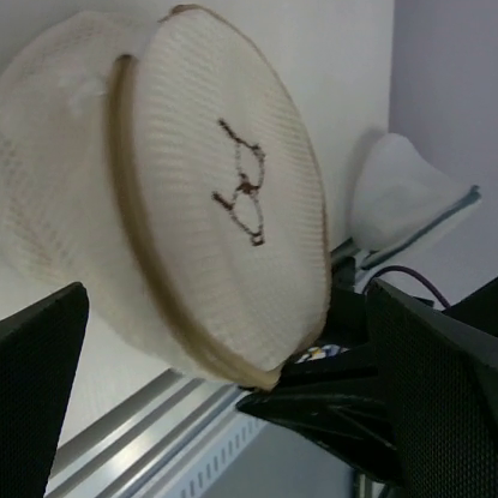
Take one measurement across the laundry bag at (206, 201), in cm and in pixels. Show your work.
Real span ≈ 19.1 cm
Endpoints: (8, 67), (329, 285)
Apparent span = √((329 − 8)² + (285 − 67)²) = 388 px
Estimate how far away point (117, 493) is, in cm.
32.7
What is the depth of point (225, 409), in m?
0.424
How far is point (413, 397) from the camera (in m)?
0.110
